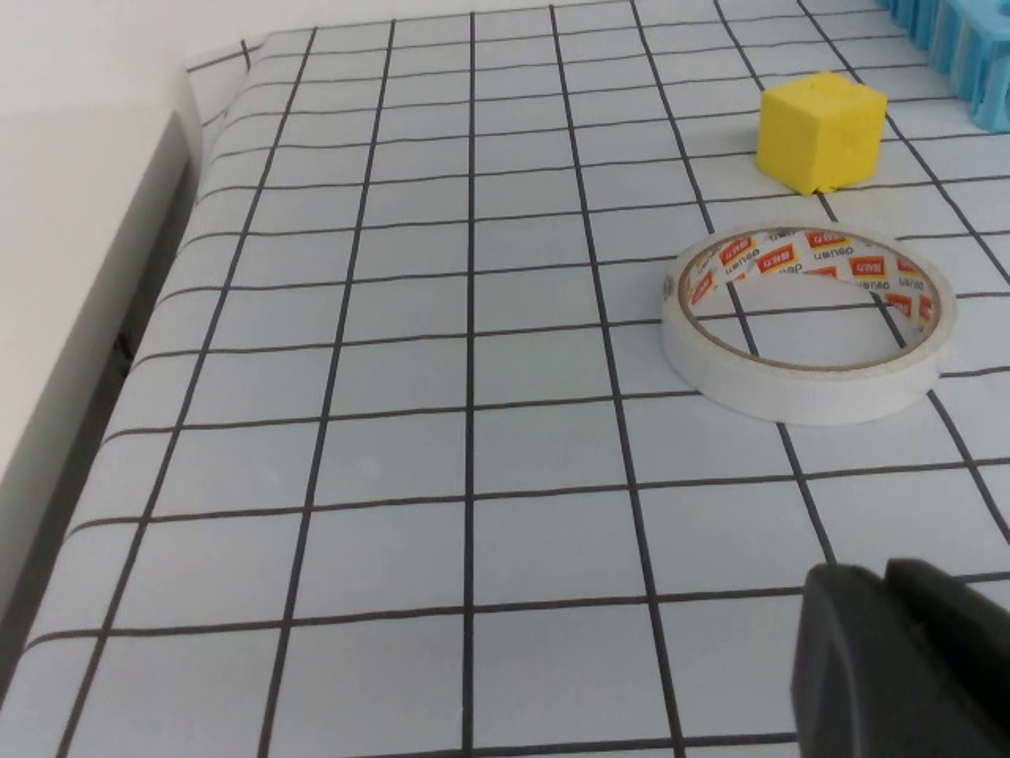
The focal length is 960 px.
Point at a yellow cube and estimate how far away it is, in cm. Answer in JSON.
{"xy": [819, 130], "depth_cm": 40.7}
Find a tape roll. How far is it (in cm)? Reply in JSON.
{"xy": [808, 330], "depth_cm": 35.5}
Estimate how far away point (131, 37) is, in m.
0.66
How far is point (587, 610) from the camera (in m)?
0.27
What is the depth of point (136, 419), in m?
0.34
